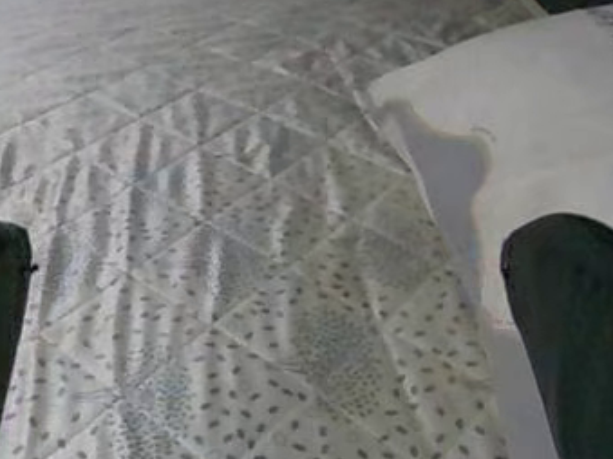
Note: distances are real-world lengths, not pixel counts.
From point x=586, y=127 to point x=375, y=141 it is 28.0 cm.
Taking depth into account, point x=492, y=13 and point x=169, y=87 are 47.5 cm apart.
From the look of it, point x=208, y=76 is 91.2 cm from the camera.
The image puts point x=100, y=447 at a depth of 51.2 cm.
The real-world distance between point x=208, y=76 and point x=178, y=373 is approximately 46.0 cm.
